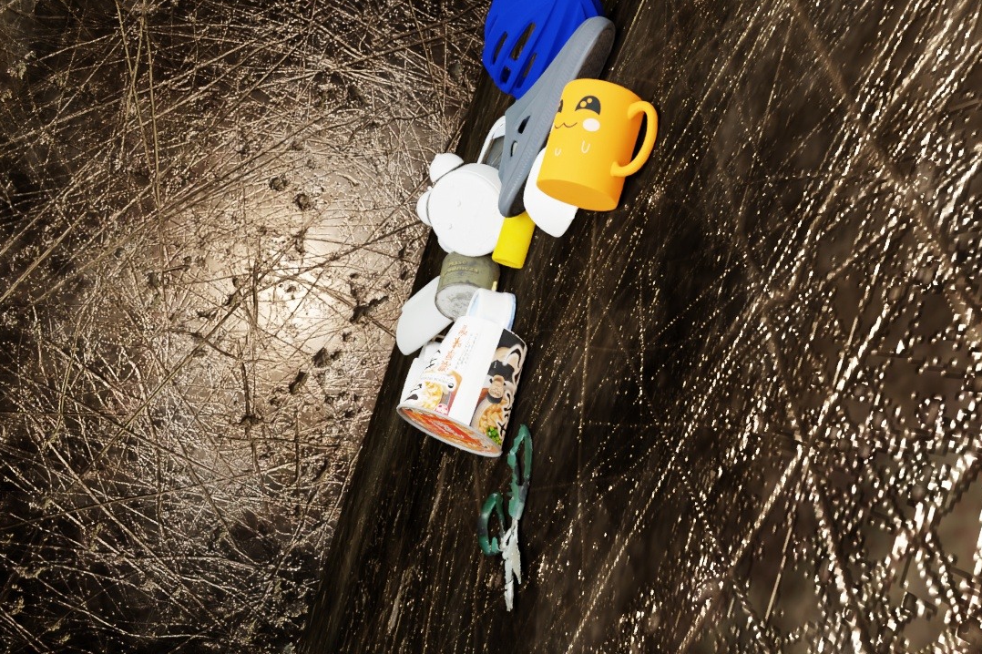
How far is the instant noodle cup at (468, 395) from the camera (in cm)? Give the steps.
Edge pixels: (487, 322), (444, 442)
Real size across the view ≈ 14.1 cm
Size in the image = √((487 - 444)² + (442 - 322)²) = 127 px
Focal length ≈ 840 px
Distance = focal length · real size / size in the image = 840 · 14.1 / 127 = 93.3 cm
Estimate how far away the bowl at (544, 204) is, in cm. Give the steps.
Edge pixels: (532, 164), (568, 228)
Real size across the view ≈ 8.5 cm
Size in the image = √((568 - 532)² + (228 - 164)²) = 73 px
Distance = focal length · real size / size in the image = 840 · 8.5 / 73 = 97.8 cm
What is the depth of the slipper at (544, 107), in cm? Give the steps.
Edge pixels: (605, 17), (498, 208)
Real size across the view ≈ 26.6 cm
Size in the image = √((605 - 498)² + (208 - 17)²) = 219 px
Distance = focal length · real size / size in the image = 840 · 26.6 / 219 = 102.0 cm
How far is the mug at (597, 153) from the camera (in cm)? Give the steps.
Edge pixels: (619, 85), (580, 208)
Real size across the view ≈ 11.7 cm
Size in the image = √((619 - 580)² + (208 - 85)²) = 129 px
Distance = focal length · real size / size in the image = 840 · 11.7 / 129 = 76.2 cm
